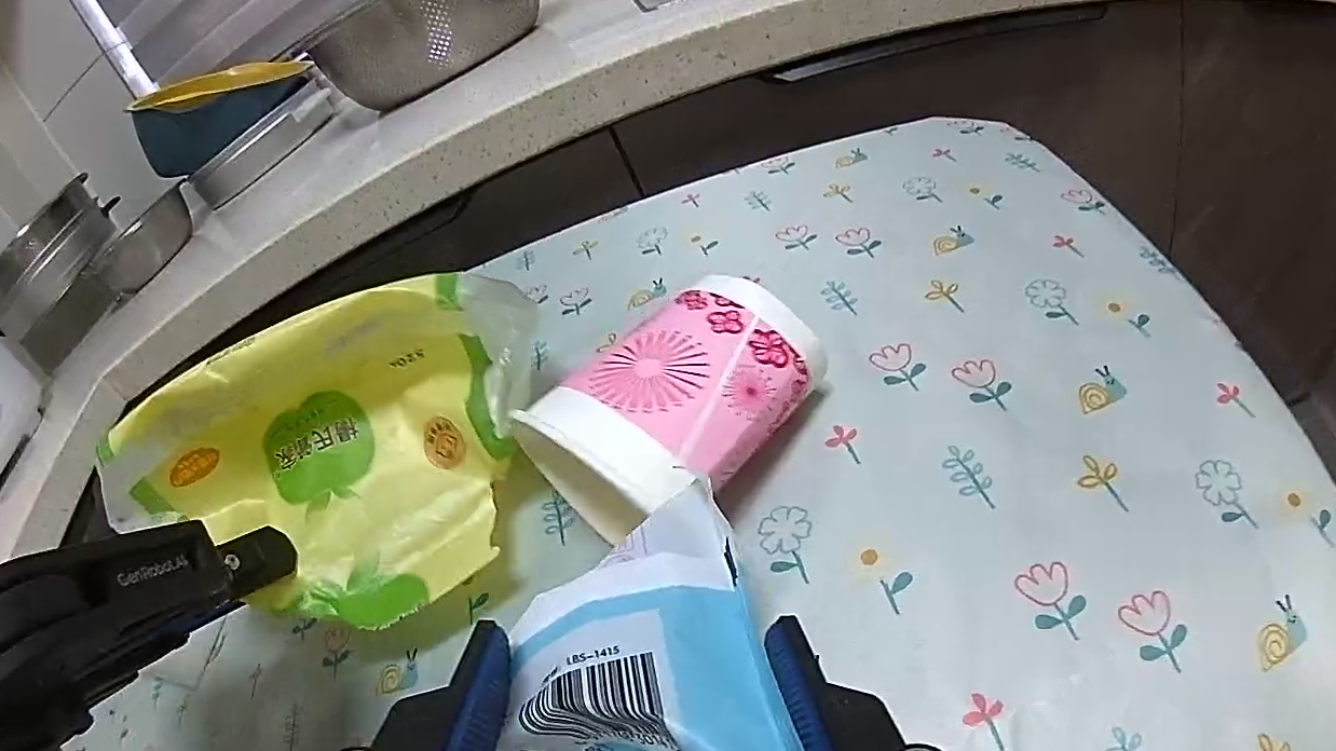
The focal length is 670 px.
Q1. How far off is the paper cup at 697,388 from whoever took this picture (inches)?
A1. 7.5

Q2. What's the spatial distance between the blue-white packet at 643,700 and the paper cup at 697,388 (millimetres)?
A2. 107

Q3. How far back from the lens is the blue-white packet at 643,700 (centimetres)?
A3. 10.3

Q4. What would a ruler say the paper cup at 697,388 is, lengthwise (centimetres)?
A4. 9.4

